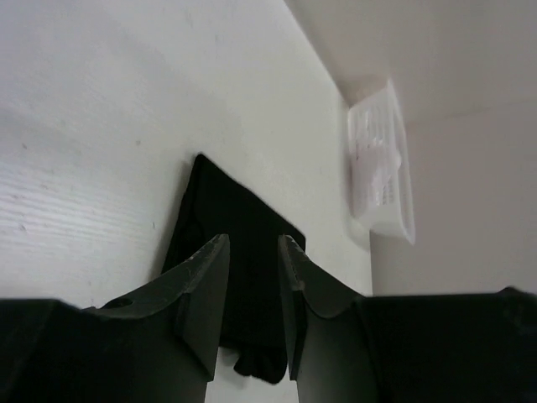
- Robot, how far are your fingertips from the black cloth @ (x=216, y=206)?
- 6.6 inches.
